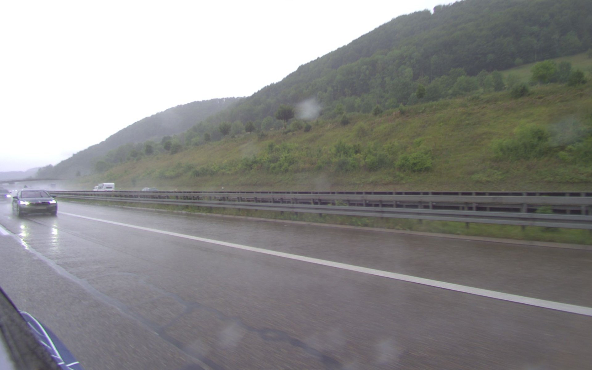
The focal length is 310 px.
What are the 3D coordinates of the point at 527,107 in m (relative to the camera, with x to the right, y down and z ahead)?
(30.45, -9.58, 39.68)

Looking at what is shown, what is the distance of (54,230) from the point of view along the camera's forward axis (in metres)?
11.4

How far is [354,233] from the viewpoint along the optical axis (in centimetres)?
1108

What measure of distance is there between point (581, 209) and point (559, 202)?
184cm

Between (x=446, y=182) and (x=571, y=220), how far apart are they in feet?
80.0

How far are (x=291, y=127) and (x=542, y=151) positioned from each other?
171 feet

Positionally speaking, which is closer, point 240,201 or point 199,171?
point 240,201

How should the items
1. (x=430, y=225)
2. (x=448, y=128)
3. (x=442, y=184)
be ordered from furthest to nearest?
(x=448, y=128)
(x=442, y=184)
(x=430, y=225)

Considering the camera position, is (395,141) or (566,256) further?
(395,141)

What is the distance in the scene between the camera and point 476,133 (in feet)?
123

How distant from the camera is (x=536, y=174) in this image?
2609 centimetres

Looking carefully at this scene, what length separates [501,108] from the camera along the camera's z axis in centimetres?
4196

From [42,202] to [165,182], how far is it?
189 ft

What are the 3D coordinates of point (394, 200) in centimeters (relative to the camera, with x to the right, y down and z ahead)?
(344, 53, 1026)

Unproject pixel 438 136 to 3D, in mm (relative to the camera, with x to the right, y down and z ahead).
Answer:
(19690, -6177, 41256)

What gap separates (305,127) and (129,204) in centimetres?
4956

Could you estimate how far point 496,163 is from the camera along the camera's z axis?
2942 centimetres

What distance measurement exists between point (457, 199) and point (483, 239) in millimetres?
1243

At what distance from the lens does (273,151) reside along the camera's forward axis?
59.8 m

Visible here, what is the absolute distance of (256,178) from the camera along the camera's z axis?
2032 inches

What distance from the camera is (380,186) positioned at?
34.5m

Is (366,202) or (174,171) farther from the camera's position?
(174,171)

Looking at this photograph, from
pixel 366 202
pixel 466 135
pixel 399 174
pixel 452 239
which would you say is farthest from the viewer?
pixel 466 135
